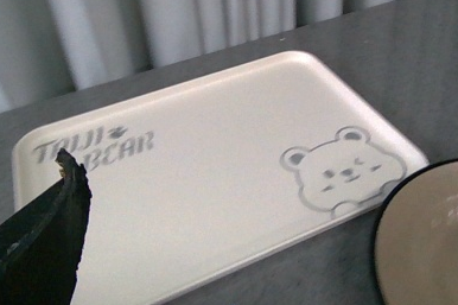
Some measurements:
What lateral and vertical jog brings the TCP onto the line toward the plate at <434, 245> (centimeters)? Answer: right by 14.3 cm; down by 21.9 cm
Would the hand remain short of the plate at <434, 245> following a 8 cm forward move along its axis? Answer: yes
